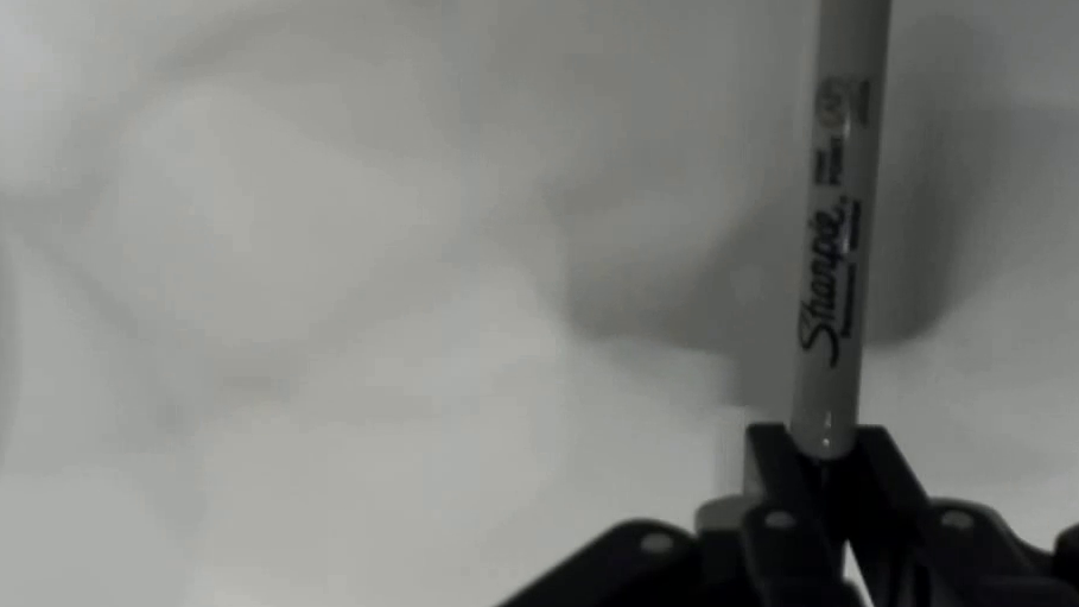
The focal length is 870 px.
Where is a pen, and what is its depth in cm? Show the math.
Pixel: (841, 197)
Edges: (808, 205), (873, 210)
Span in the image = √((873 - 808)² + (210 - 205)²) = 65 px
Physical span ≈ 1.1 cm
Distance = focal length · physical span / span in the image = 870 · 1.1 / 65 = 14.7 cm
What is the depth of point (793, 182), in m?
0.182
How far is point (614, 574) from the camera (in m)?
0.113
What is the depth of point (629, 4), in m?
0.168
